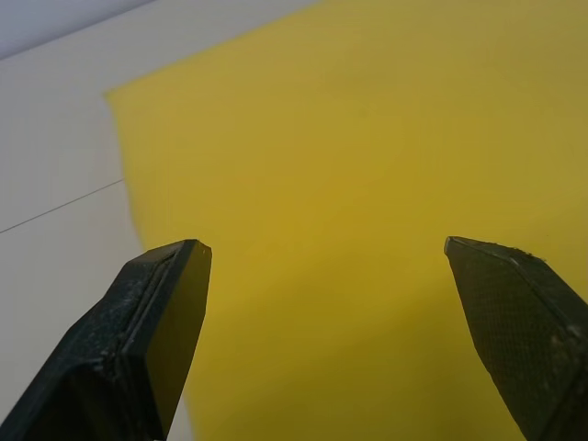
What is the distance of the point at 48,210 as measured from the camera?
0.863 ft

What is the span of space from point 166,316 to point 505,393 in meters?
0.070

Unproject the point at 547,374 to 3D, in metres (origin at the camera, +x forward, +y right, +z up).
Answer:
(0.062, 0.044, -0.027)

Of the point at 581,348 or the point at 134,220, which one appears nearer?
the point at 581,348

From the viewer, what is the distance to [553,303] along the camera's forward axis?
6.2cm

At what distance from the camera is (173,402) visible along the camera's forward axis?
0.225ft

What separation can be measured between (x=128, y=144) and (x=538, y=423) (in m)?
0.286

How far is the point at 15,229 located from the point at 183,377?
0.260 meters

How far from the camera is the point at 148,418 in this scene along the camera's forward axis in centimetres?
6.0

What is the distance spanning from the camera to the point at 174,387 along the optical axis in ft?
0.225

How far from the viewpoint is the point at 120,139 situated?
286mm

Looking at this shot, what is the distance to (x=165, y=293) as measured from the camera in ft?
0.219

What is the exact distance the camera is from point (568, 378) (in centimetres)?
5.7

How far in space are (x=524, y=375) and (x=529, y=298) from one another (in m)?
0.016

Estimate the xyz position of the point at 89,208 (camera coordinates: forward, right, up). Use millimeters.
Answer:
(252, -142, 6)

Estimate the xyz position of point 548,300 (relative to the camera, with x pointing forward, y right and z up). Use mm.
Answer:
(62, 44, -15)

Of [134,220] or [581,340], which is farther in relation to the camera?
[134,220]

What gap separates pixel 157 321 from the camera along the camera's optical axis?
0.201ft
